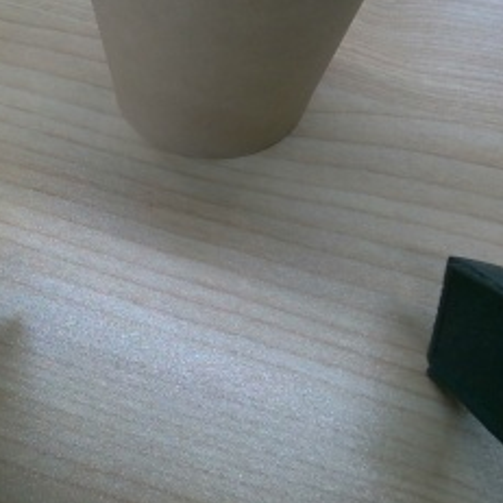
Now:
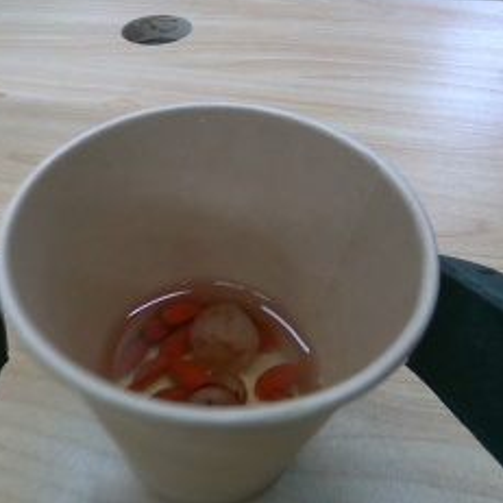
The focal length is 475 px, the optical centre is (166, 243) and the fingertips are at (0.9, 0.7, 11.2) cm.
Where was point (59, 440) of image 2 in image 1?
[53, 98]
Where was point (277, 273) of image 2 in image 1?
out of view
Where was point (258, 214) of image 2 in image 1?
out of view
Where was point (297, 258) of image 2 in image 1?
out of view
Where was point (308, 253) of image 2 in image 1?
out of view
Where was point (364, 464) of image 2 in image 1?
[373, 135]
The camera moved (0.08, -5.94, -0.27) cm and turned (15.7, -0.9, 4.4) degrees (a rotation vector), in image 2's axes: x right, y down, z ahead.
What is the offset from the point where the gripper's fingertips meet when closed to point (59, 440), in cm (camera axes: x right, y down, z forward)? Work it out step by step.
Same point in image 1: (53, 98)
Lens distortion: small
Corrected for the turn = (53, 98) rotated by (-15.7, 0.9, -4.4) degrees = (60, 241)
Parallax in y = 241 - 440 = -199 px
Pixels from centre = 241 - 243 = -2 px
Depth = (focal length * move down - pixels from centre * move ahead) / parallax = (475 * (-5.94) - (-2) * (-0.27)) / (-199) = (-2821.5 - 0.54) / (-199) = -2822.04 / (-199) = 14.2 cm
Right of the camera = (x - centre x) * depth / focal length = (59 - 166) * 14.2 / 475 = -3.2 cm
Down from the camera = (y - centre y) * depth / focal length = (440 - 243) * 14.2 / 475 = 5.9 cm
Offset = (right, down, depth) - fingertips = (-3.2, 5.9, 14.2) - (0.9, 0.7, 11.2) = (-4.1, 5.2, 3.0) cm
If I closed now, would that point be between the fingertips? no
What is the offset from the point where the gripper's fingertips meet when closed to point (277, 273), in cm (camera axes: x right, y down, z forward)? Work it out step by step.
Same point in image 1: out of view, so can't triangulate
Depth by eye: about 12.6 cm
Right of the camera = (x - centre x) * depth / focal length = (277 - 166) * 12.6 / 475 = 2.9 cm
Down from the camera = (y - centre y) * depth / focal length = (273 - 243) * 12.6 / 475 = 0.8 cm
Offset = (right, down, depth) - fingertips = (2.9, 0.8, 12.6) - (0.9, 0.7, 11.2) = (2.0, 0.1, 1.4) cm
If I closed now, would that point be between the fingertips? maybe
